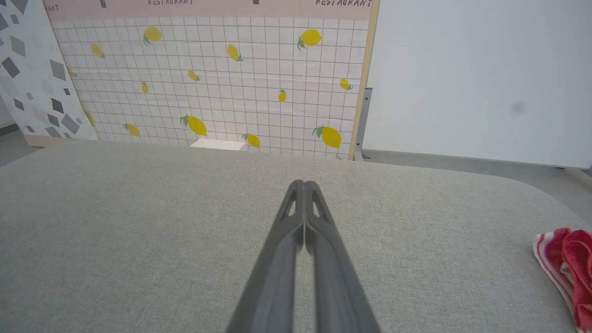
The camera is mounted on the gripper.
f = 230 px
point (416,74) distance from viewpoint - 83 cm
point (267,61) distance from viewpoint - 74 cm
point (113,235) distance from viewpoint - 24 cm
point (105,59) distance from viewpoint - 83 cm
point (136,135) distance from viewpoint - 98 cm
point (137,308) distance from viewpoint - 19 cm
